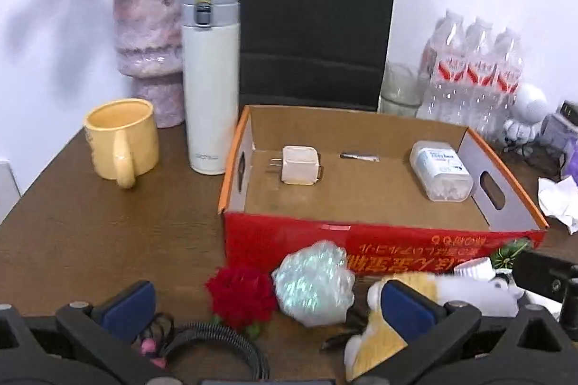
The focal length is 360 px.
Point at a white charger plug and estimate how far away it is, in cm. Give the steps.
Position in the image: (299, 165)
Edge pixels: (300, 185), (302, 146)
Apparent span = sqrt((302 - 300)^2 + (185 - 146)^2) = 39 px
Physical span: about 5.0 cm
Distance from the camera = focal length * physical span / apparent span = 360 * 5.0 / 39 = 46.2 cm
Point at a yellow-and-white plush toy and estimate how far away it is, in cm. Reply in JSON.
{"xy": [375, 334], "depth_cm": 22.7}
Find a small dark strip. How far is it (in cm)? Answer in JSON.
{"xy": [359, 156], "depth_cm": 49.9}
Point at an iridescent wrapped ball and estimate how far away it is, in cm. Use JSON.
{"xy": [316, 286], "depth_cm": 26.7}
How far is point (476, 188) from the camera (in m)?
0.43
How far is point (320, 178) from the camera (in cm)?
44.9
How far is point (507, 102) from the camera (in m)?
0.55
